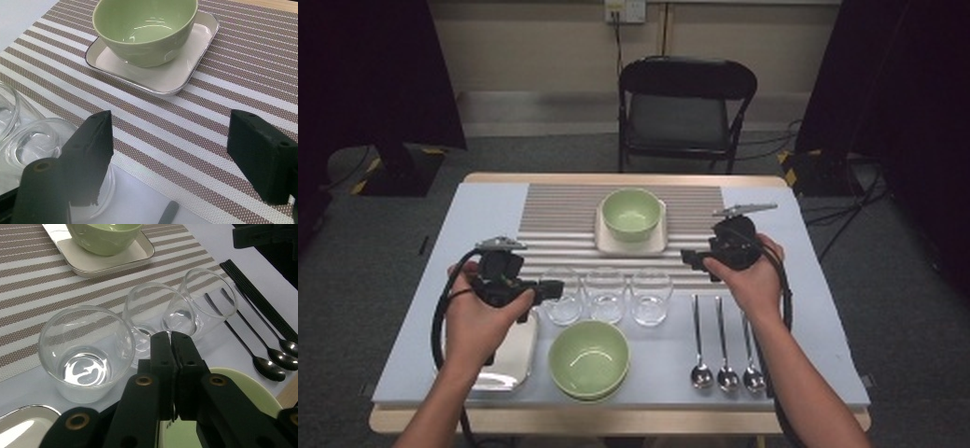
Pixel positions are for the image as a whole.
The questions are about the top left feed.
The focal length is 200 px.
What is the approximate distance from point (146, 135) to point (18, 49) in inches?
10.80

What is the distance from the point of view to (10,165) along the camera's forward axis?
0.554 ft

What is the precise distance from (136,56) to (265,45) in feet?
0.568

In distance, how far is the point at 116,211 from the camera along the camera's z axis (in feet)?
0.635

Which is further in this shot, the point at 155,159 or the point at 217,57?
the point at 217,57

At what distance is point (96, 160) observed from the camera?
0.247 feet

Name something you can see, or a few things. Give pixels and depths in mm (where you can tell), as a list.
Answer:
- mat [254, 60]: 252 mm
- glass [33, 144]

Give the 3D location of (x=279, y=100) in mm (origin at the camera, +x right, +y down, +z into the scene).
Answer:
(146, -12, 221)

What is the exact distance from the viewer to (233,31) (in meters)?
0.282

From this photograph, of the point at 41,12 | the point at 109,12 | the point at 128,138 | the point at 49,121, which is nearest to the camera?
the point at 49,121

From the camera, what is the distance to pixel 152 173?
0.206 m

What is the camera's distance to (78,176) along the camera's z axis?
6.5 cm

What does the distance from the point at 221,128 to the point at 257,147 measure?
0.462 feet

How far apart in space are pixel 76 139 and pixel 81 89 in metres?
0.214

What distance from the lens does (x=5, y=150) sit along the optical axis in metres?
0.156

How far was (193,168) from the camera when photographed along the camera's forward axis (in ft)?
0.660

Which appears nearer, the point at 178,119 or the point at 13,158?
the point at 13,158

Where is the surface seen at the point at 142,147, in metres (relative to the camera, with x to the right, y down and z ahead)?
(-0.007, 0.039, 0.220)
